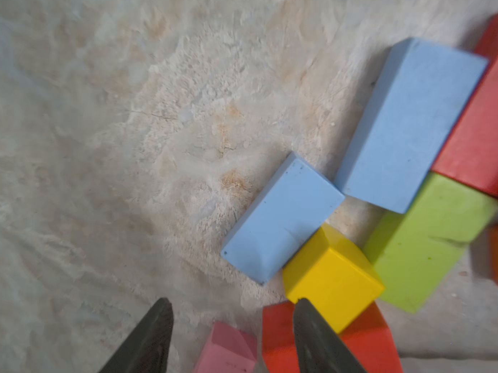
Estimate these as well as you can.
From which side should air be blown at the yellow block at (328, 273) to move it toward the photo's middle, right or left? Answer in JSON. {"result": "right"}
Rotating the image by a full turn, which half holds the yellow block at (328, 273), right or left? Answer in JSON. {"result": "right"}
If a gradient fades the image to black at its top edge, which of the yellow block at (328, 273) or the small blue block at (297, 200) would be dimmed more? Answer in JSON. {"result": "the small blue block"}
